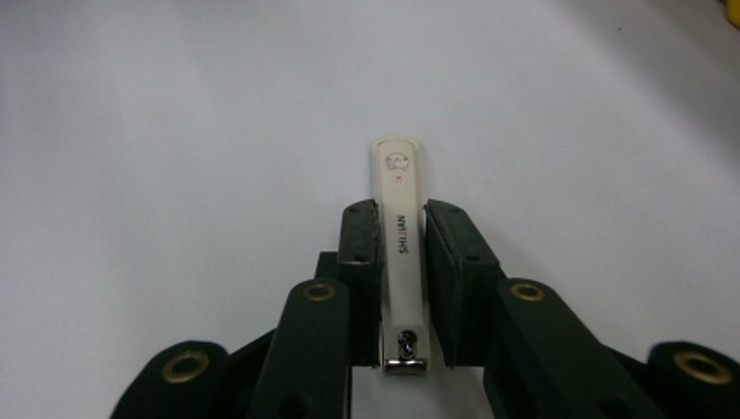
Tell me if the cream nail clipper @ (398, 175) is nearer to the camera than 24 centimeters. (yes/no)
Yes.
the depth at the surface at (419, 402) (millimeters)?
Approx. 96 millimeters.
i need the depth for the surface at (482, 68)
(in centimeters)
Approx. 13.9 centimeters.
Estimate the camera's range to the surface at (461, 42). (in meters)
Approx. 0.145 meters.
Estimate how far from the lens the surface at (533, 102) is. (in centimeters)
Approx. 13.2 centimeters.
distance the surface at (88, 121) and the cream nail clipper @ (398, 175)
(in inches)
Approx. 4.8 inches.
